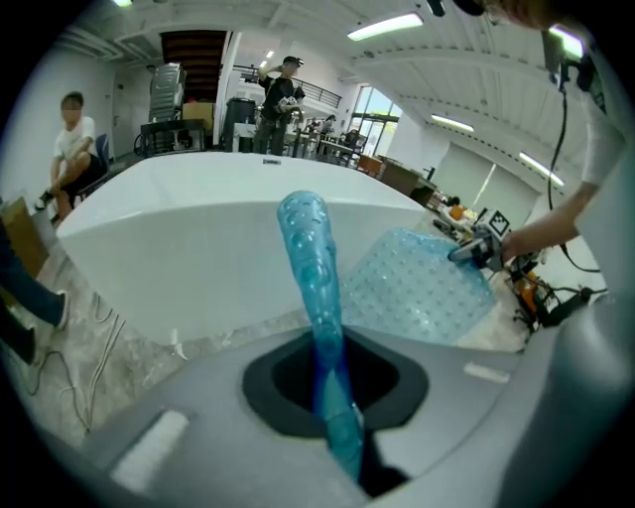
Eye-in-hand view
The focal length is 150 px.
Can you see whether the point at (202, 321) or the point at (255, 128) is farther from the camera?
The point at (255, 128)

How far would I have to move to get from the point at (255, 128) to the point at (244, 313) in a straight line in cm?
Around 272.3 centimeters

How far is the point at (208, 270) located from the point at (229, 130) in cm?
Around 340.8 centimeters

How far from the camera would you say the point at (208, 270) is in cm?
Around 32.4 centimeters

So how far away from us is the point at (207, 241) in this picture in cm?
Around 27.6 centimeters

What is the direct line distance between the point at (202, 321) and the point at (207, 241) in cm?
Around 38.2 centimeters

Pick the nearer of the point at (244, 313) and the point at (229, 130).
The point at (244, 313)

